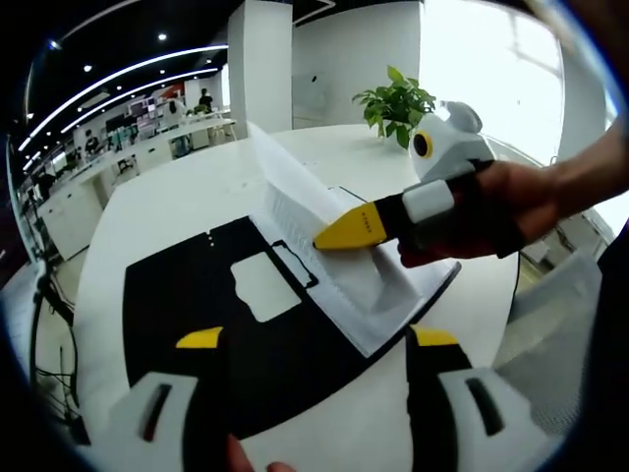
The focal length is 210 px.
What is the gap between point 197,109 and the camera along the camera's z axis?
3876 mm

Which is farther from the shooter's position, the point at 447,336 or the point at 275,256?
the point at 275,256

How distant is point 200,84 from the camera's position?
4668 mm

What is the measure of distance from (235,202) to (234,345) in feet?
1.03

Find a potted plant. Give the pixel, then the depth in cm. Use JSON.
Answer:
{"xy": [393, 103], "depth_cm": 68.6}

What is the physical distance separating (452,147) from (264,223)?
296 millimetres

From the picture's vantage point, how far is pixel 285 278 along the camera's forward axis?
258mm

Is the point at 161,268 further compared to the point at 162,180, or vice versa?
the point at 162,180

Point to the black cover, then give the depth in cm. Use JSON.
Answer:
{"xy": [188, 296], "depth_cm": 23.0}

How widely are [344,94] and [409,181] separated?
2.66 metres

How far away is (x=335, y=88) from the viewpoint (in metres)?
2.47

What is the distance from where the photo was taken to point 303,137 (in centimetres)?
92.0

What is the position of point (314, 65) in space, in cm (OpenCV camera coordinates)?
(-2.8, -270.5, 246.2)

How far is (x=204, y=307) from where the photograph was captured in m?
0.22

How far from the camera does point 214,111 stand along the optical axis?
4449 millimetres

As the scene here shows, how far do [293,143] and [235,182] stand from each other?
1.398ft

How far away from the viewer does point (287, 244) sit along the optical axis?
0.30m

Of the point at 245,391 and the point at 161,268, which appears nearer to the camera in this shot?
the point at 245,391

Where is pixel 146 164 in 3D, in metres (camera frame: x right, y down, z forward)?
(-1.742, -0.731, 1.494)
